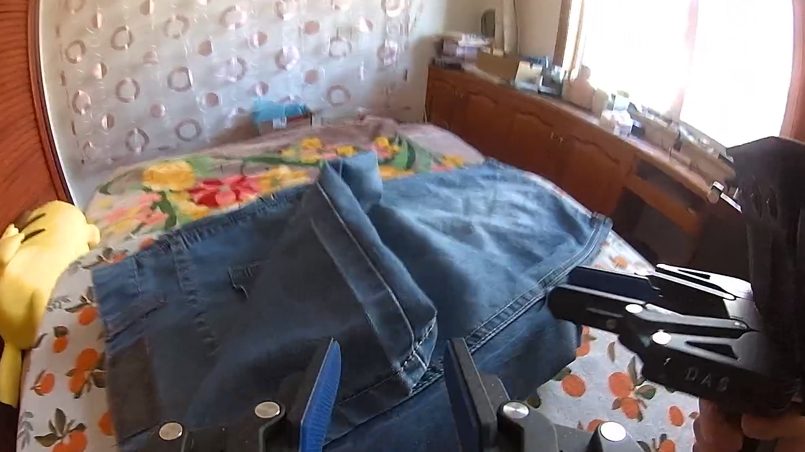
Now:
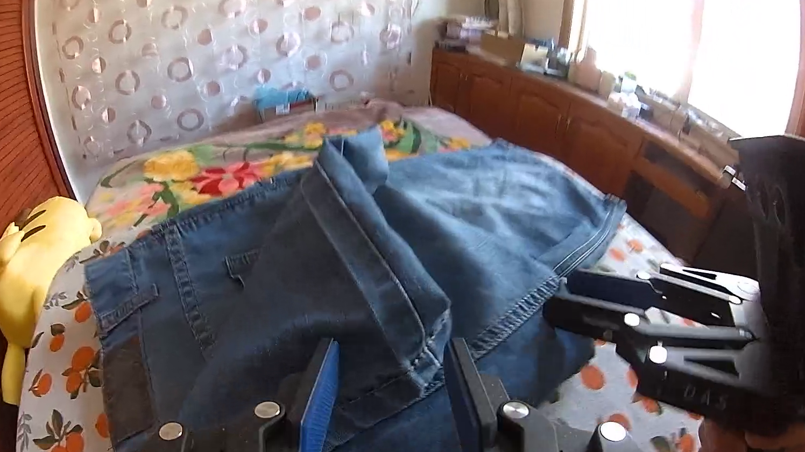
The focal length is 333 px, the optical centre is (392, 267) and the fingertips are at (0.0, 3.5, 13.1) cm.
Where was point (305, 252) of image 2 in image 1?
[306, 265]
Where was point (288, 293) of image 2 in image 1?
[290, 301]
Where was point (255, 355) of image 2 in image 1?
[257, 359]
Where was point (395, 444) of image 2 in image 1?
[387, 439]
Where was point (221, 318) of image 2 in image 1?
[224, 326]
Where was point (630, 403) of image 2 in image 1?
[611, 410]
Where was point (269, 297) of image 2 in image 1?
[271, 305]
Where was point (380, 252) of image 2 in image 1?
[375, 265]
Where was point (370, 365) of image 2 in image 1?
[364, 366]
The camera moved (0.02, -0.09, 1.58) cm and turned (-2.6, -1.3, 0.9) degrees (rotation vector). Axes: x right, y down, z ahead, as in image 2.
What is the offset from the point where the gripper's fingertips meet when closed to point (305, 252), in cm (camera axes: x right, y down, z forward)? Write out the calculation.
In image 1: (306, 265)
Lens distortion: small
Without the rotation = (306, 265) rotated by (2.6, 1.3, -0.9) degrees = (314, 251)
Parallax in x = 314 - 305 = 9 px, too small to triangulate
Depth by eye: about 15.0 cm
Right of the camera = (x - centre x) * depth / focal length = (305 - 392) * 15.0 / 333 = -3.9 cm
Down from the camera = (y - centre y) * depth / focal length = (252 - 267) * 15.0 / 333 = -0.7 cm
From the fingertips = (right, down, depth) - fingertips = (-3.9, -0.7, 15.0) - (0.0, 3.5, 13.1) = (-3.9, -4.2, 1.9) cm
Is that point where the fingertips would close? no
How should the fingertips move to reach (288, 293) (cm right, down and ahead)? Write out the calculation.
In image 1: (290, 301)
Lens distortion: small
Without the rotation = (290, 301) rotated by (2.6, 1.3, -0.9) degrees = (299, 287)
Parallax in x = 299 - 288 = 11 px
Pixels from centre = 299 - 392 = -93 px
Depth = (focal length * move right - pixels from centre * move ahead) / parallax = (333 * 0.02 - (-93) * 1.58) / 11 = (6.66 - (-146.94)) / 11 = 153.6 / 11 = 14.0 cm
Right of the camera = (x - centre x) * depth / focal length = (288 - 392) * 14.0 / 333 = -4.4 cm
Down from the camera = (y - centre y) * depth / focal length = (293 - 267) * 14.0 / 333 = 1.1 cm
From the fingertips = (right, down, depth) - fingertips = (-4.4, 1.1, 14.0) - (0.0, 3.5, 13.1) = (-4.4, -2.4, 0.9) cm
Is that point where the fingertips would close? no
